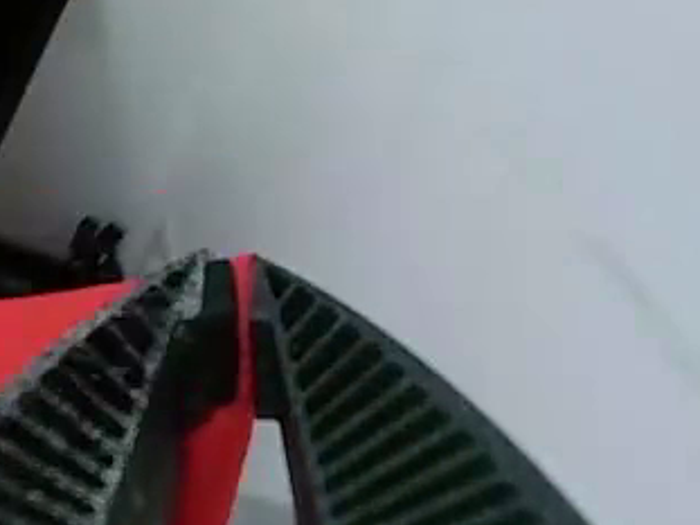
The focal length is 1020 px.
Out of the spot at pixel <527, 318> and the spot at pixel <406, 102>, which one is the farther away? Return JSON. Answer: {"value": "spot at pixel <406, 102>"}
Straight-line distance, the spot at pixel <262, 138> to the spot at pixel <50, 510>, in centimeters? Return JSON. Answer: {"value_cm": 117.7}
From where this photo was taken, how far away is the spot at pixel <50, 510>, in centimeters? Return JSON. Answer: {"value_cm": 9.2}
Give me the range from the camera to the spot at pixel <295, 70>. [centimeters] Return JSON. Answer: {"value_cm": 120.7}
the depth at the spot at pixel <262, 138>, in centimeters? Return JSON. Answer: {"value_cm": 125.2}
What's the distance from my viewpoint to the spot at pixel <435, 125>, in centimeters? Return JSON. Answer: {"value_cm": 90.8}
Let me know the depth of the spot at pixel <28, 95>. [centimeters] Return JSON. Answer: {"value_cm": 156.6}
